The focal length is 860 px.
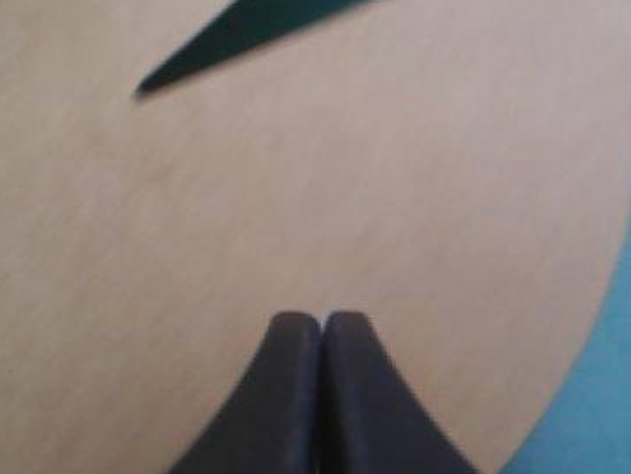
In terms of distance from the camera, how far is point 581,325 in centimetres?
20.1

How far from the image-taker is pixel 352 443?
0.087 m

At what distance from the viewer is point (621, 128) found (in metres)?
0.209

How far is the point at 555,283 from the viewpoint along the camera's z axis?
0.203 metres

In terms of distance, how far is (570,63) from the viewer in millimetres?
213

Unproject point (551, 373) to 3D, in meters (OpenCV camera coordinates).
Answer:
(0.053, 0.031, 0.200)

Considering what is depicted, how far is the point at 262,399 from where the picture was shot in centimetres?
9.5

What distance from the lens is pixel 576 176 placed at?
0.208 metres

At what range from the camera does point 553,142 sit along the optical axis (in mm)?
210

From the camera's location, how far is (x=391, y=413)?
0.304ft

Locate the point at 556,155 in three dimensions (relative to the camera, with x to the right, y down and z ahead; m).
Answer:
(0.059, -0.020, 0.209)
